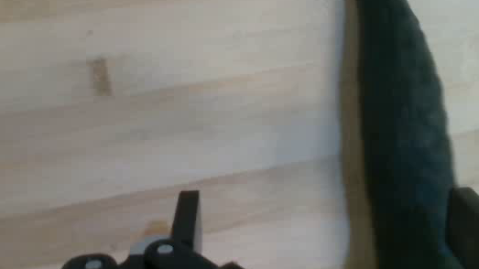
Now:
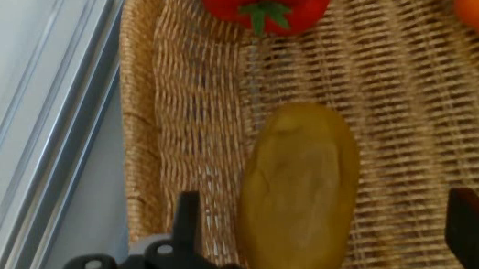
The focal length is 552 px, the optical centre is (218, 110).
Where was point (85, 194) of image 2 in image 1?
out of view
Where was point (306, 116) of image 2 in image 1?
out of view
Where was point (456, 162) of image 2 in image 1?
out of view
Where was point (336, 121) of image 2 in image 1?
out of view
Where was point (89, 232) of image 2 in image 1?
out of view
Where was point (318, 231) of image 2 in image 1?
out of view
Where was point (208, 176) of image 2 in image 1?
out of view
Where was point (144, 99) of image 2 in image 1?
out of view
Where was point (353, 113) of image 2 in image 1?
out of view
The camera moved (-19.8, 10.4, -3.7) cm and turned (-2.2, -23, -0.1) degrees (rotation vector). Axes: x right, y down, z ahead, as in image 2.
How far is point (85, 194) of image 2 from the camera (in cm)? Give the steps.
In image 1: out of view, so can't triangulate
Depth by eye ≈ 40.8 cm
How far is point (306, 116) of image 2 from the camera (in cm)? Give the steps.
In image 1: out of view, so can't triangulate
Depth by eye ≈ 26.1 cm
